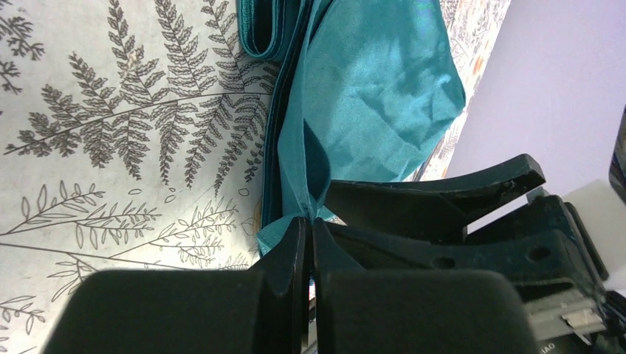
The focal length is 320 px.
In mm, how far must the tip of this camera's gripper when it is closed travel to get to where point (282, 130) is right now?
51

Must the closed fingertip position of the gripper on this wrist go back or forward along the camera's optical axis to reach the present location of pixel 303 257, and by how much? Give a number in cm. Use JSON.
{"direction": "back", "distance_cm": 5.5}

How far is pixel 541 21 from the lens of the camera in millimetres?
686

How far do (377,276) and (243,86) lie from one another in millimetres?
136

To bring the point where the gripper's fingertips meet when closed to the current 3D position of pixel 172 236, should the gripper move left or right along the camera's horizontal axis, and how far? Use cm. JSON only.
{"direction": "left", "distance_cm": 6.4}

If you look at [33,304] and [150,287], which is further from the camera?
[33,304]

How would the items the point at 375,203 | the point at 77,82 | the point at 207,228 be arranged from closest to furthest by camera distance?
the point at 77,82, the point at 207,228, the point at 375,203

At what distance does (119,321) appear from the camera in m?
0.03

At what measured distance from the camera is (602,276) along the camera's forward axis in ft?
0.41

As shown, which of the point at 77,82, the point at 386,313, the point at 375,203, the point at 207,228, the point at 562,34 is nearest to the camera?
the point at 386,313

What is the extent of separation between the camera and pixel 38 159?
0.10 m

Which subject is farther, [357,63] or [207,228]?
[357,63]

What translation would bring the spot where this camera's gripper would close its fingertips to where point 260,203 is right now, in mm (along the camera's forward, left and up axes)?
(46, 31, 4)

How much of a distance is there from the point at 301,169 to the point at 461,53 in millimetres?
443

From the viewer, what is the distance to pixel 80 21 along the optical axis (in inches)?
3.63

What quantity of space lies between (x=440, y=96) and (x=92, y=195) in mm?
312

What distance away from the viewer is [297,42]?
0.536ft

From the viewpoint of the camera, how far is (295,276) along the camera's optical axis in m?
0.08

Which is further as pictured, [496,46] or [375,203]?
[496,46]

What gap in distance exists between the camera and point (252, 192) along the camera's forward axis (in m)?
0.18

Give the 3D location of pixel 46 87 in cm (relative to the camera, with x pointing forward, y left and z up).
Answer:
(9.1, 7.8, 2.7)

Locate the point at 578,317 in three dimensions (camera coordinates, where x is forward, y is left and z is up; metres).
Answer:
(0.109, -0.092, -0.048)

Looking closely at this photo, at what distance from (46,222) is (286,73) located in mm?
119

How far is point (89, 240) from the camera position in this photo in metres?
0.12

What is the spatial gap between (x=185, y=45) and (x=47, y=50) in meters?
0.04

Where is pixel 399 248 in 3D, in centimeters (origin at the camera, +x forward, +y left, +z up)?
(14.1, -3.8, -3.1)

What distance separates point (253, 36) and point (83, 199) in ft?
0.32
